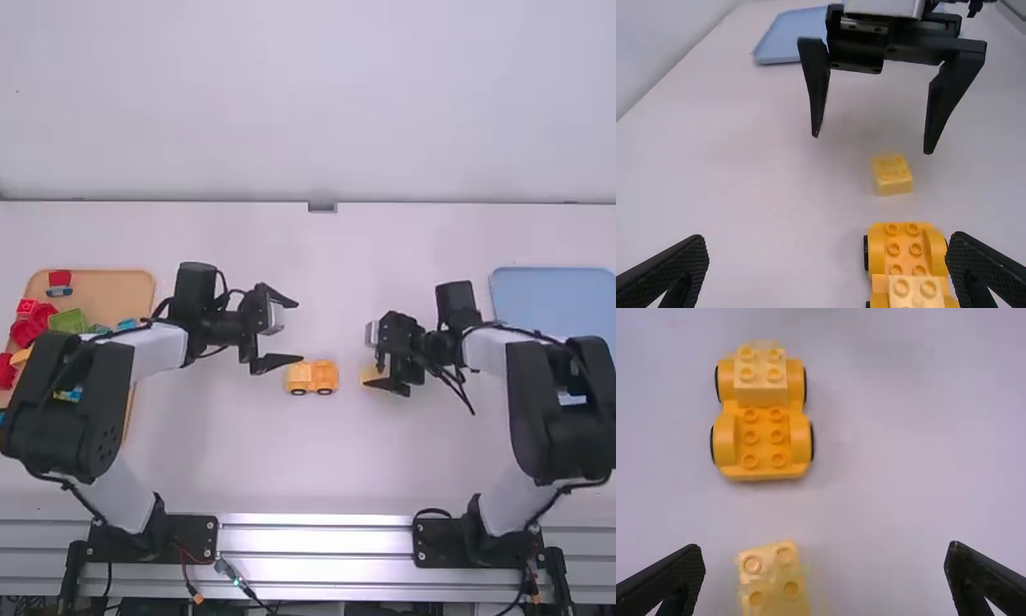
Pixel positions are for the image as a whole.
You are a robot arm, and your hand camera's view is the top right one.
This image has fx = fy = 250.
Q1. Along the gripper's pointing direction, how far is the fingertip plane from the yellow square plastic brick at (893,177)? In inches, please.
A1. 5.3 in.

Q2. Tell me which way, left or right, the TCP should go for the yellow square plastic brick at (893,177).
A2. Right.

